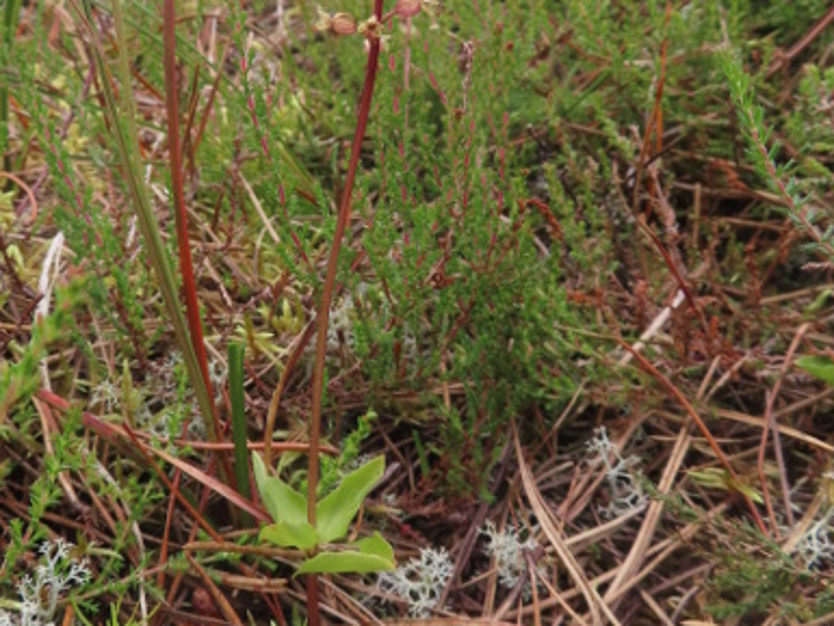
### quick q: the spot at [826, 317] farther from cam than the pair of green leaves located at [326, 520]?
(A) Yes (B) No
A

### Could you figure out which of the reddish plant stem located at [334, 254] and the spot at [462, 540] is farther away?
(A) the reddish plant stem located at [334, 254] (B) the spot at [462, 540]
B

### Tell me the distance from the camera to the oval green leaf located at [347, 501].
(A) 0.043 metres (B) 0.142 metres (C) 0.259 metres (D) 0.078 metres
B

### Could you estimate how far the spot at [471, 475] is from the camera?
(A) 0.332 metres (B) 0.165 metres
B

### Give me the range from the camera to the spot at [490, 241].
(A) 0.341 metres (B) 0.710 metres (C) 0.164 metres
C

